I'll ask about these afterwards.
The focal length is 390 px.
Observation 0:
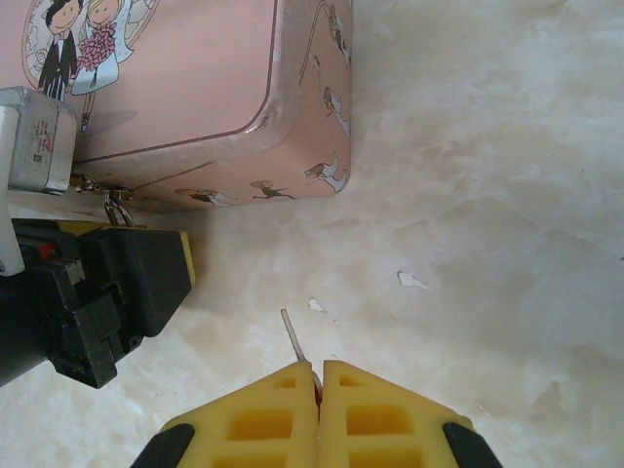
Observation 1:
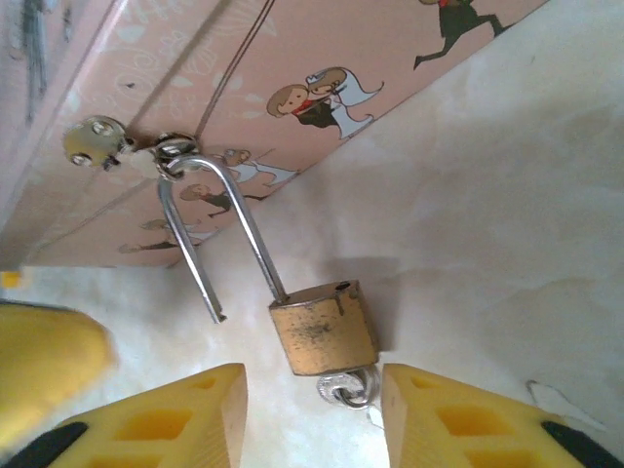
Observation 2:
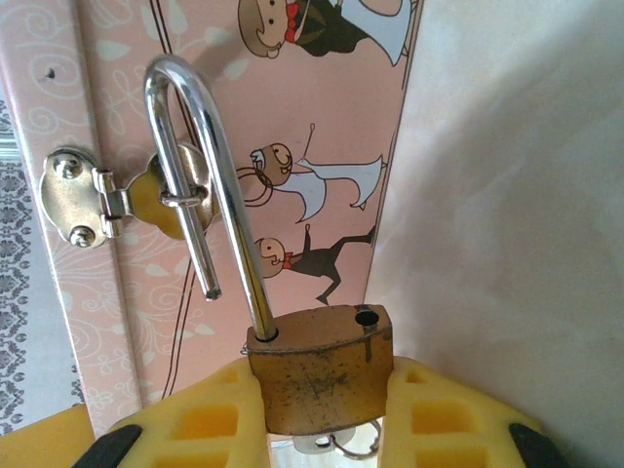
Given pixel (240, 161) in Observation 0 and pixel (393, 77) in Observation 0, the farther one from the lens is pixel (393, 77) in Observation 0.
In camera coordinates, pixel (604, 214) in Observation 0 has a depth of 163 mm.
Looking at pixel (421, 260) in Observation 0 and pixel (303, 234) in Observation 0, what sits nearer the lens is pixel (421, 260) in Observation 0.
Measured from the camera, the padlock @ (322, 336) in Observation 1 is 118 mm away.
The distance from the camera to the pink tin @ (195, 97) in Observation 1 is 97 mm.
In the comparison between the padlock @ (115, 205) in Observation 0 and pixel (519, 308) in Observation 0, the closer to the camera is pixel (519, 308) in Observation 0.
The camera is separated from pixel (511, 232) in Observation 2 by 69 mm.
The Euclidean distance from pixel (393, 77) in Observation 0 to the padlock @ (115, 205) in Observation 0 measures 174 mm.
